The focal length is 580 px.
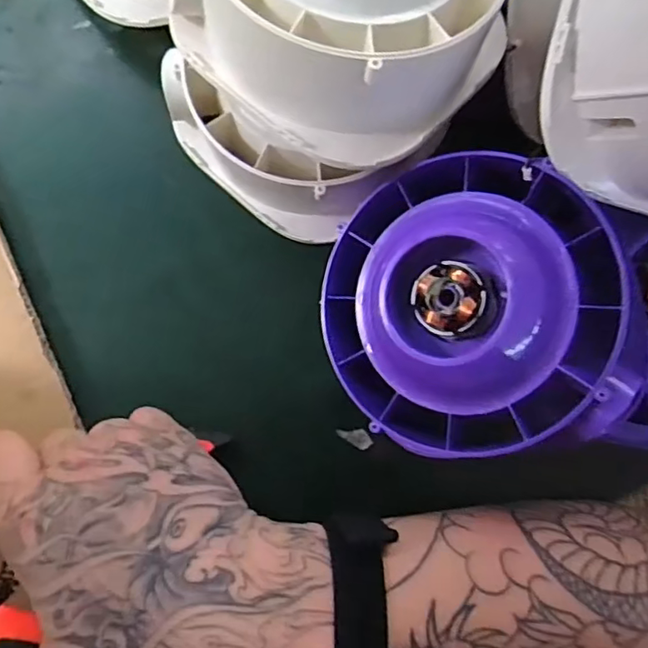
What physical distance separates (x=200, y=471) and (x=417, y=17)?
20.4cm

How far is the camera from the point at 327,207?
12.48 inches

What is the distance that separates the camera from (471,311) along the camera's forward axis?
0.749ft

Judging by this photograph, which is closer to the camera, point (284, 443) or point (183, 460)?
point (183, 460)

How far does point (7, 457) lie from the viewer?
9.72 inches

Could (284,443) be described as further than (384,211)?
Yes

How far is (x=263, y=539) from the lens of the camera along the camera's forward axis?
234mm

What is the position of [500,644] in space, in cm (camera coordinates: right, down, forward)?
(7.2, 13.1, 23.9)

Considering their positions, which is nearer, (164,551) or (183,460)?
(164,551)

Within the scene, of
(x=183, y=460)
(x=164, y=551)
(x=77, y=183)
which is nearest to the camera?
(x=164, y=551)

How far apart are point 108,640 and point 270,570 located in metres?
0.06

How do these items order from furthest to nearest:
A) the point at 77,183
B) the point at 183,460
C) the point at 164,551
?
the point at 77,183 → the point at 183,460 → the point at 164,551

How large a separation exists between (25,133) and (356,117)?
202 millimetres

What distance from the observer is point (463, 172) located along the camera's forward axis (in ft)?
0.83

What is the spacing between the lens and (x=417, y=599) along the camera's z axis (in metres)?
0.23

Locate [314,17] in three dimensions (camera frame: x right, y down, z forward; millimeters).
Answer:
(-4, -117, 222)

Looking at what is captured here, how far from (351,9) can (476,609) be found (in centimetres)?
24.1

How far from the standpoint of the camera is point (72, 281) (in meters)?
0.32

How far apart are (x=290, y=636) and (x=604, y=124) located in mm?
225

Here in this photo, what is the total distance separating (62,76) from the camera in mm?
338

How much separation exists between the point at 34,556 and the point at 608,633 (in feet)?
0.77

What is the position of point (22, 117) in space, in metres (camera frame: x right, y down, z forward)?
(-0.172, -0.118, 0.335)

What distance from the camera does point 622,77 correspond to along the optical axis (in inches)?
7.98
